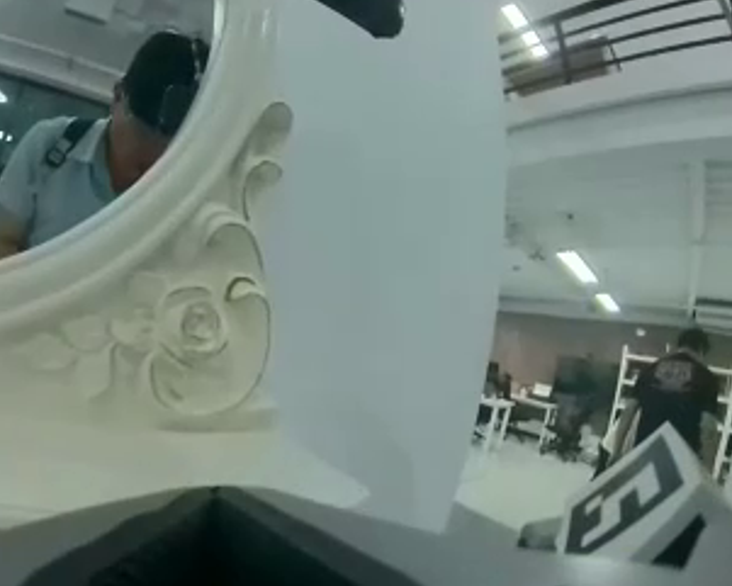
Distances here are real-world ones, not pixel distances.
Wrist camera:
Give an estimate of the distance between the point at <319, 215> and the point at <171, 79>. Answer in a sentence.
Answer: The vector from the point at <319, 215> to the point at <171, 79> has a length of 20.8 cm.
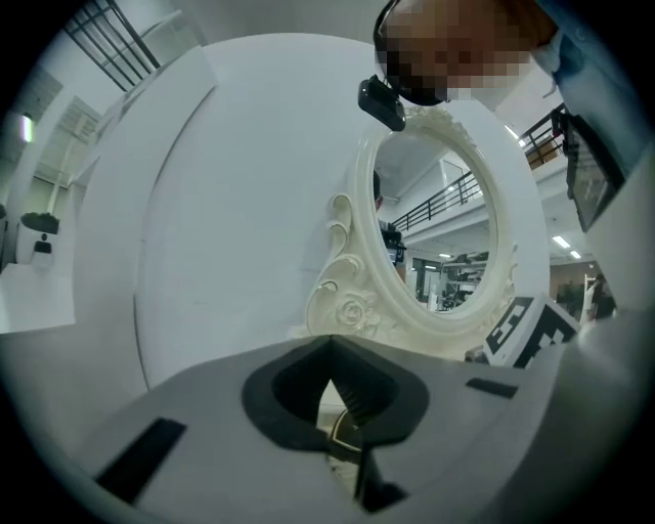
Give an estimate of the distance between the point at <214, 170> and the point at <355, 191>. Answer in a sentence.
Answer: The vector from the point at <214, 170> to the point at <355, 191> has a length of 43.2 cm.
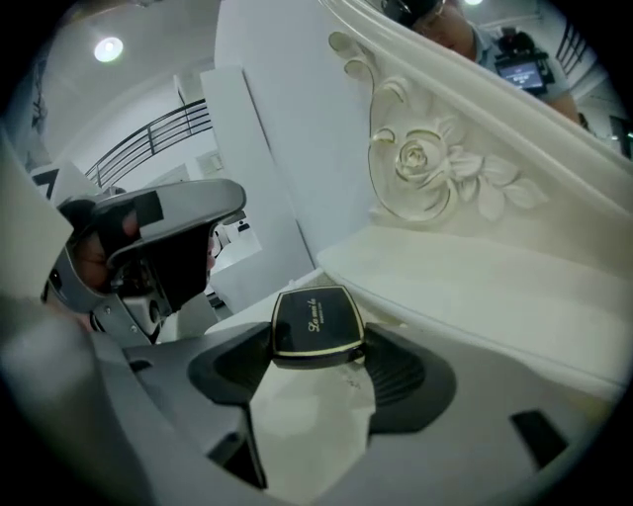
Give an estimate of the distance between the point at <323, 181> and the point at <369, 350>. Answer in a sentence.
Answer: The vector from the point at <323, 181> to the point at <369, 350> has a length of 45.1 cm.
